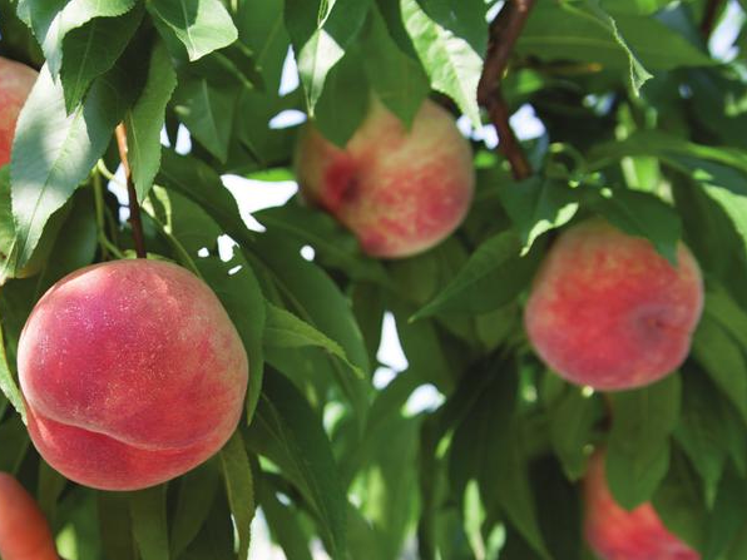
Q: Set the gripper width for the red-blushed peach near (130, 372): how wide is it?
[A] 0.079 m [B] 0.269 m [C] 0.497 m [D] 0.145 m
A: [A] 0.079 m
